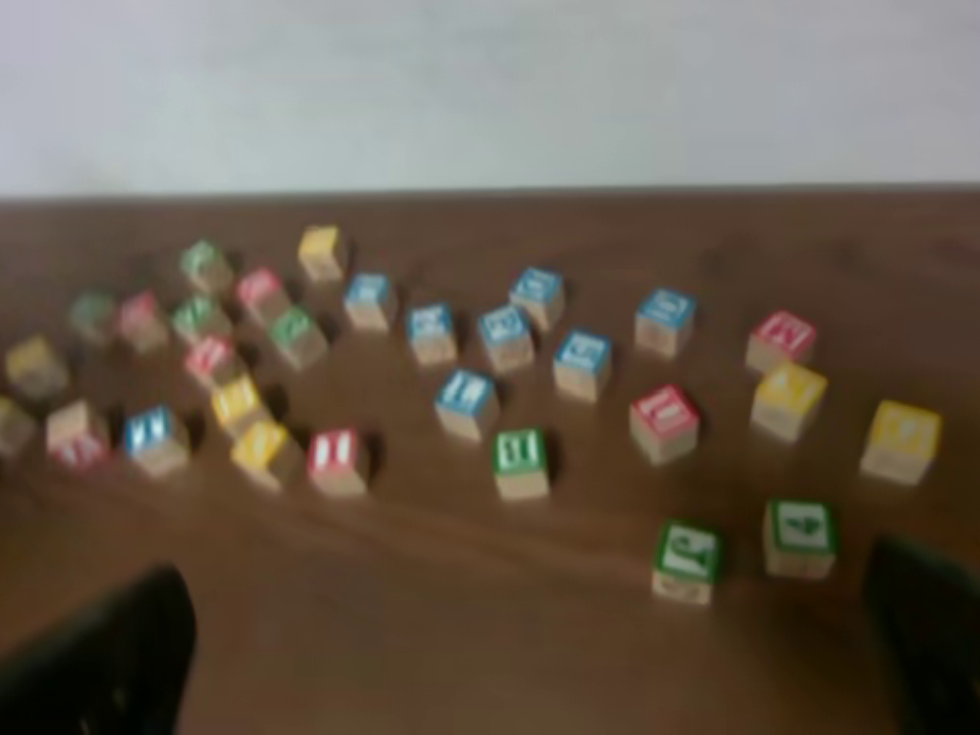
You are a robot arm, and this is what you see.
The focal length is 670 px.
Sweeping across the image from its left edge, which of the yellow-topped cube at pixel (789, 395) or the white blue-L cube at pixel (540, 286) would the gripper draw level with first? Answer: the white blue-L cube
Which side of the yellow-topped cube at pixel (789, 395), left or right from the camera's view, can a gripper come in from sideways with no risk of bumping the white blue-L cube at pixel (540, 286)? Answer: right
